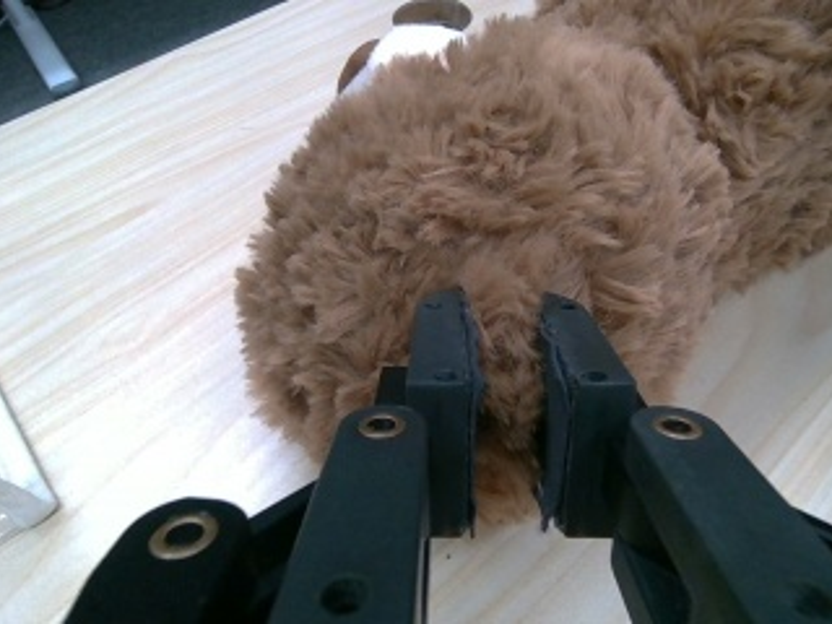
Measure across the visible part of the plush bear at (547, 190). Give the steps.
Real size ≈ 10.0 cm
Edges: (421, 55), (693, 348)
Apparent size = sqrt((693 - 421)^2 + (348 - 55)^2) = 400 px
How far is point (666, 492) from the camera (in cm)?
6.5
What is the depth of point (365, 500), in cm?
6.3
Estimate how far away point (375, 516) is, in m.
0.061
